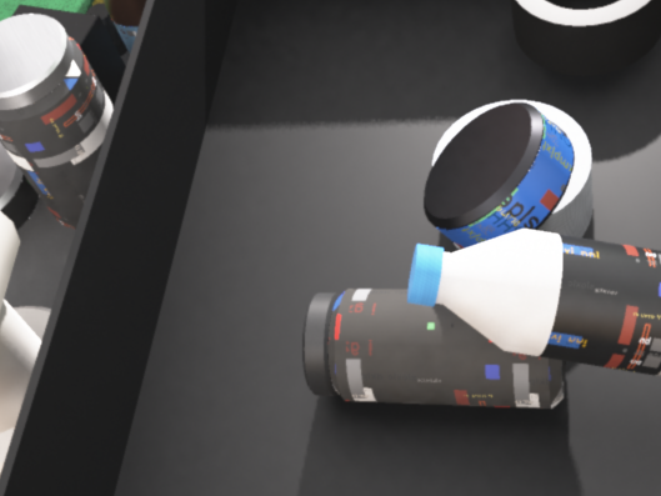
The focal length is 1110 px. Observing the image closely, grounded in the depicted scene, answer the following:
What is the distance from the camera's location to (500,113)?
0.623 metres

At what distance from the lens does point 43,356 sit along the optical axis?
58.1cm

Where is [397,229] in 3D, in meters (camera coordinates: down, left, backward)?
(-0.012, -0.044, -0.721)

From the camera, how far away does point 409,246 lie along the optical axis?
712 millimetres

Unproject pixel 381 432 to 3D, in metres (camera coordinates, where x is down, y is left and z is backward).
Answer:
(0.107, -0.030, -0.644)

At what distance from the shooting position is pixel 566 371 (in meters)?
0.641

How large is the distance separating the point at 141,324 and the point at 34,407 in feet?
0.451

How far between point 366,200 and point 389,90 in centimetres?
9.5

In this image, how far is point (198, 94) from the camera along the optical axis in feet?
2.597

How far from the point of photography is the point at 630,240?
68.0 centimetres

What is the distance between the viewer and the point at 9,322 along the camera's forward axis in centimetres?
62.8

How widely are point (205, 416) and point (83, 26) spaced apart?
29.4 centimetres

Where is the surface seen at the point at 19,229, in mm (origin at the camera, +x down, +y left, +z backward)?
(-13, 222, -790)

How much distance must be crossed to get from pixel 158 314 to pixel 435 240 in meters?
0.186

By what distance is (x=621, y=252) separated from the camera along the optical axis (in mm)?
544

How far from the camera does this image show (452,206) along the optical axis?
1.983 ft
